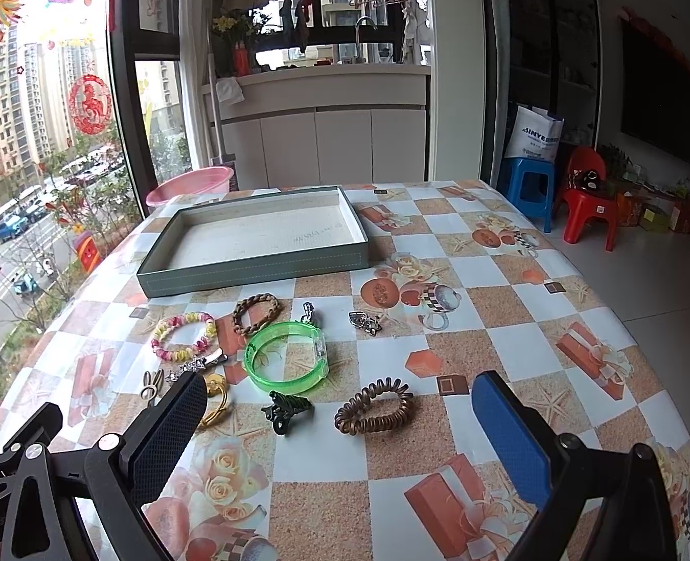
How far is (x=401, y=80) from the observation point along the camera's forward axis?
1.32 metres

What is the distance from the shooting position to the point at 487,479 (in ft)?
0.55

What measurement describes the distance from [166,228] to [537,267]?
0.55 metres

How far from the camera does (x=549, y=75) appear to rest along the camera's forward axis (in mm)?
1372

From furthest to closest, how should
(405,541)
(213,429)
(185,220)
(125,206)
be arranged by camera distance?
(125,206), (185,220), (213,429), (405,541)

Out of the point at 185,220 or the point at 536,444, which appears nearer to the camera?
the point at 536,444

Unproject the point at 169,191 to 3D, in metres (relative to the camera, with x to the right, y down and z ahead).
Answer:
(-0.793, -0.410, 1.230)

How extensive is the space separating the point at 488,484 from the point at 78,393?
0.37m

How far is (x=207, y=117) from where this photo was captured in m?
1.41

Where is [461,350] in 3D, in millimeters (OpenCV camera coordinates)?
(106, 63, 267)

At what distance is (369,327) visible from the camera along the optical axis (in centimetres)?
29.3

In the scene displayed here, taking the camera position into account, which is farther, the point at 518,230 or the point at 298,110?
the point at 298,110

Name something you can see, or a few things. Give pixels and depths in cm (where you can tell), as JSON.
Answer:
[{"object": "brown coil hair tie", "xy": [373, 408]}, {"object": "shallow grey-green tray", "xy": [255, 269], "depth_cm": 35.2}, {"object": "translucent green bangle", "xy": [287, 357]}, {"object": "small silver charm", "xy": [364, 320], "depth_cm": 29.9}, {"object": "pink-and-yellow beaded bracelet", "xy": [182, 338]}, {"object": "braided brown bracelet", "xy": [257, 312]}]

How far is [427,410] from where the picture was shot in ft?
0.72

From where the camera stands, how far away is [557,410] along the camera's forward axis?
7.86 inches

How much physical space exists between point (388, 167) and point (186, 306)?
150.4 cm

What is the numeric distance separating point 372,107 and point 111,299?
4.850 feet

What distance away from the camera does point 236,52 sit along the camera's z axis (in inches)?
50.41
